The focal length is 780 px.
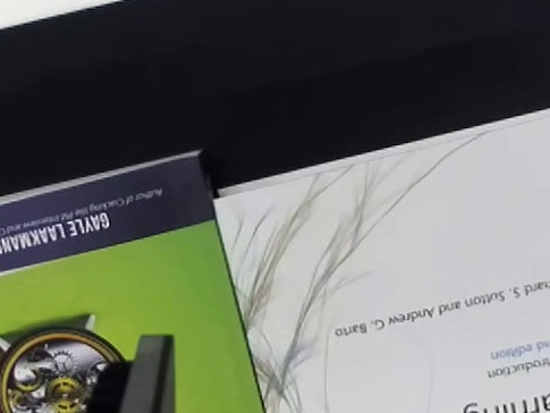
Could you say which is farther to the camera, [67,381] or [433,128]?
[433,128]

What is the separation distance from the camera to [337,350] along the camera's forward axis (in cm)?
36.1

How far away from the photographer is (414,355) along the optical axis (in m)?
0.363

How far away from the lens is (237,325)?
0.354 m

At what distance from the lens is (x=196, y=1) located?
1.235 ft

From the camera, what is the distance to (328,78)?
383 mm

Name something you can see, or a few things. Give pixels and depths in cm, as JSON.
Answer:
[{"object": "white book", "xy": [423, 310], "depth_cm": 36.0}, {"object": "black mat", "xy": [219, 77], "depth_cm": 38.1}, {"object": "green book", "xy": [49, 298], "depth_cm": 34.4}]

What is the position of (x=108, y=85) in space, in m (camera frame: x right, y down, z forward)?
(-0.082, -0.059, 0.380)

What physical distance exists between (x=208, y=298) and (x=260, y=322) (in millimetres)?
27

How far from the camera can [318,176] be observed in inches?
13.81

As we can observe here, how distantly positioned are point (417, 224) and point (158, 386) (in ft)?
0.789

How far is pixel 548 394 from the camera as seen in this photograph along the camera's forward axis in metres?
0.368

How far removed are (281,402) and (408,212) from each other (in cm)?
10.6

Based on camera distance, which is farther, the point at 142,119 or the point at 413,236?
the point at 142,119

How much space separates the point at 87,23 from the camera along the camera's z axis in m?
0.376

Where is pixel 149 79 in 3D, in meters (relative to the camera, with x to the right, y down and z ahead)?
(-0.062, -0.061, 0.380)

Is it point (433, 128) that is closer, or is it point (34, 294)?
point (34, 294)

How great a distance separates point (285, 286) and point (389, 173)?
69 millimetres
